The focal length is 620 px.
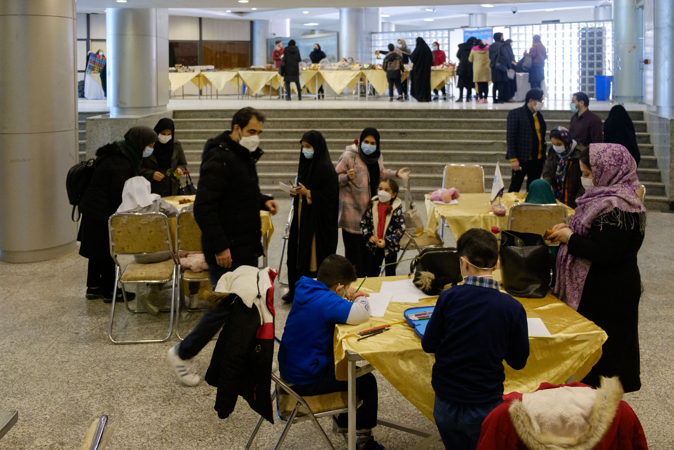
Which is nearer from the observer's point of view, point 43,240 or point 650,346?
point 650,346

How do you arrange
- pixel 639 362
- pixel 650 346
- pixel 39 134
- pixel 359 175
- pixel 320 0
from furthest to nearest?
pixel 320 0
pixel 39 134
pixel 359 175
pixel 650 346
pixel 639 362

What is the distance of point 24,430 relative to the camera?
311 centimetres

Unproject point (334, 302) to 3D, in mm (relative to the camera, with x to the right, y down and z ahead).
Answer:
(-9, 326, 2600)

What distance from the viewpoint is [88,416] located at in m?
3.23

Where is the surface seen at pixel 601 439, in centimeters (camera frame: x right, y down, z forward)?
(61, 49, 143)

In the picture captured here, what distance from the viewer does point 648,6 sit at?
10.2 m

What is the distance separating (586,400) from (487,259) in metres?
0.79

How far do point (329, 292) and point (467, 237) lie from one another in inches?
26.7

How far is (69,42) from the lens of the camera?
6.19 metres

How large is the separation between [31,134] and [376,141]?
11.2 ft

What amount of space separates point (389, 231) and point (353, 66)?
1192 cm

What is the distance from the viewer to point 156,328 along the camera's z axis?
4.46 meters

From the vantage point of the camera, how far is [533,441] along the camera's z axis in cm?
144

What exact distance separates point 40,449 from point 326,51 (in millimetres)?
23794

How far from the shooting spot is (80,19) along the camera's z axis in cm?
2100

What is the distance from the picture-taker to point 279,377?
8.65 feet

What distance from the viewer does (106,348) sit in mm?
4113

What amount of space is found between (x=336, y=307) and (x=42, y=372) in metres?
2.19

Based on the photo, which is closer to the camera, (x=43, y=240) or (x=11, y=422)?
(x=11, y=422)

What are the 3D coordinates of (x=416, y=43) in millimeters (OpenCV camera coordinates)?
(1758, -3984, 13695)

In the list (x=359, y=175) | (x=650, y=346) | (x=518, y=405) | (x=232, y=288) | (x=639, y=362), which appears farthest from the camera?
(x=359, y=175)
